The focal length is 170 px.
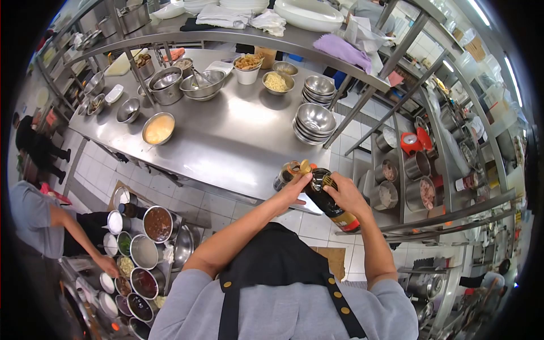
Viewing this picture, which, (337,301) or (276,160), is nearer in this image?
(337,301)

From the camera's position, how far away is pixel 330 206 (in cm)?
48.2

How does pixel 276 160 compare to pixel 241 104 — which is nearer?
pixel 276 160

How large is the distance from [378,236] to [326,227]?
4.189 feet

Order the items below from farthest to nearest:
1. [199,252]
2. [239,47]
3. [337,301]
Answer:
[239,47] > [199,252] > [337,301]

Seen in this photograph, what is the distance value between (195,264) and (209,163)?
46.7 cm

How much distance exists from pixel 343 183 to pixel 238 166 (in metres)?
0.45

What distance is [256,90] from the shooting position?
91.7 centimetres

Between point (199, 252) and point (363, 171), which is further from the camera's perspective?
point (363, 171)

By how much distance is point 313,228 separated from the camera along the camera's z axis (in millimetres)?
1546

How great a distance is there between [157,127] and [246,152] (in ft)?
1.47

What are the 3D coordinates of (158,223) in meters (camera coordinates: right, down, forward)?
(-0.493, 0.229, 0.595)

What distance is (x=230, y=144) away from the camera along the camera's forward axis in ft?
2.48

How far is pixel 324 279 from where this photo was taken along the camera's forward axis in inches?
10.55

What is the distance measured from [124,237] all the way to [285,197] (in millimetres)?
854

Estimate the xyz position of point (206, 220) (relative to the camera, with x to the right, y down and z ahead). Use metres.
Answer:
(-0.622, 0.459, 1.458)

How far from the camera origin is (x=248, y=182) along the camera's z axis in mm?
710

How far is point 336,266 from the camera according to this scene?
1.48m

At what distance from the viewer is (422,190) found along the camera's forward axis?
725mm

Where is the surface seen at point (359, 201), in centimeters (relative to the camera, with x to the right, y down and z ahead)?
(21.0, 7.6, 38.9)

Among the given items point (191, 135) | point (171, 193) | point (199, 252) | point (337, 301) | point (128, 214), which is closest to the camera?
point (337, 301)

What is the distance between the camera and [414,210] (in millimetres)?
760

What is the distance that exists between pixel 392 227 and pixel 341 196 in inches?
47.93
